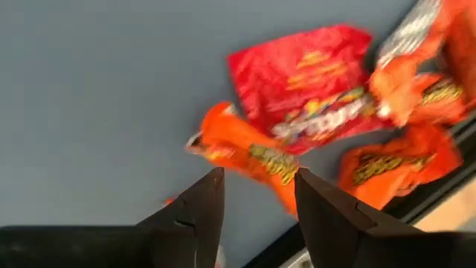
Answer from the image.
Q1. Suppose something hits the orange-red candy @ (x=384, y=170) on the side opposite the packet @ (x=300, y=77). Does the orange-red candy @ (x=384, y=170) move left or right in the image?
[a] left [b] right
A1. a

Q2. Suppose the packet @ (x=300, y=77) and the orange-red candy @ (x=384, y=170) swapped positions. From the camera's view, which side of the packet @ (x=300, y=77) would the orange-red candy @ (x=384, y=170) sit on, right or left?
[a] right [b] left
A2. b

